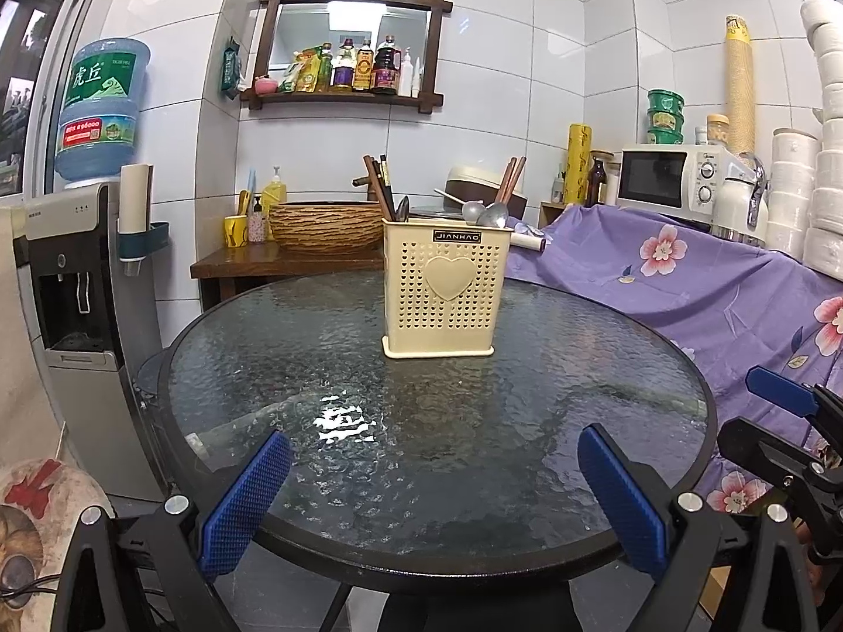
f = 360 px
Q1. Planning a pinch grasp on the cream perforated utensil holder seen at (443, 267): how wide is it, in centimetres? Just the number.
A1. 13.2

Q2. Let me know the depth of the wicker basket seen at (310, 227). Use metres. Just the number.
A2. 0.908

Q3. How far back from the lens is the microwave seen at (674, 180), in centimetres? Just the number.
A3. 86.9

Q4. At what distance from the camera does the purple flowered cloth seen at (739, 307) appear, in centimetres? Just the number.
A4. 59.2

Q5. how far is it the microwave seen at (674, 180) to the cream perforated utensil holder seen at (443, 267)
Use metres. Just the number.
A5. 0.963

